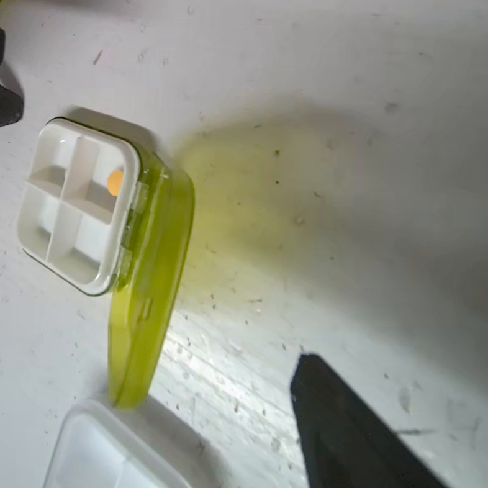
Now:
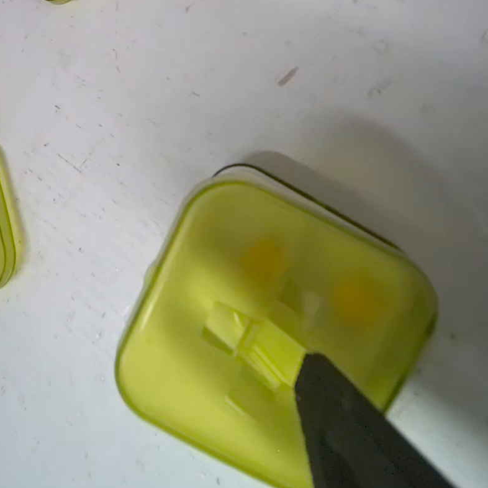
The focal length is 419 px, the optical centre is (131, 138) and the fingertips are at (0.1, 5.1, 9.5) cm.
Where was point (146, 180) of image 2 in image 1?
[26, 148]
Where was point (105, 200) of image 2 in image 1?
[2, 170]
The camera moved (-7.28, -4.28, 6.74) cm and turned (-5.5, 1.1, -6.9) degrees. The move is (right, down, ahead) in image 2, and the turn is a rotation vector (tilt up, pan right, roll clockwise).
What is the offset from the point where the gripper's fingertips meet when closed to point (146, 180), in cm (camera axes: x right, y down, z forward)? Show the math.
In image 1: (26, 148)
Lens distortion: small
Without the rotation = (26, 148) rotated by (5.5, -1.1, 6.9) degrees = (19, 94)
Disparity in x = 19 - 146 = -127 px
Pixels from centre = 19 - 131 = -112 px
Depth = (focal length * move right - pixels from centre * move ahead) / disparity = (419 * (-7.28) - (-112) * 6.74) / (-127) = (-3050.32 - (-754.88)) / (-127) = -2295.44 / (-127) = 18.1 cm
Right of the camera = (x - centre x) * depth / focal length = (146 - 131) * 18.1 / 419 = 0.6 cm
Down from the camera = (y - centre y) * depth / focal length = (180 - 138) * 18.1 / 419 = 1.8 cm
Offset = (right, down, depth) - fingertips = (0.6, 1.8, 18.1) - (0.1, 5.1, 9.5) = (0.5, -3.3, 8.6) cm
Would the fingertips close on that exact spot? no
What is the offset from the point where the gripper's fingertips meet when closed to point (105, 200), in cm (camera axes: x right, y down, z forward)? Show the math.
In image 1: (2, 170)
Lens distortion: small
Without the rotation = (2, 170) rotated by (5.5, -1.1, 6.9) degrees = (-7, 114)
Disparity in x = -7 - 105 = -112 px
Pixels from centre = -7 - 131 = -138 px
Depth = (focal length * move right - pixels from centre * move ahead) / disparity = (419 * (-7.28) - (-138) * 6.74) / (-112) = (-3050.32 - (-930.12)) / (-112) = -2120.2 / (-112) = 18.9 cm
Right of the camera ~ -1.2 cm
Down from the camera ~ 2.6 cm
Offset = (right, down, depth) - fingertips = (-1.2, 2.6, 18.9) - (0.1, 5.1, 9.5) = (-1.3, -2.5, 9.4) cm
Would the fingertips close on that exact spot? no
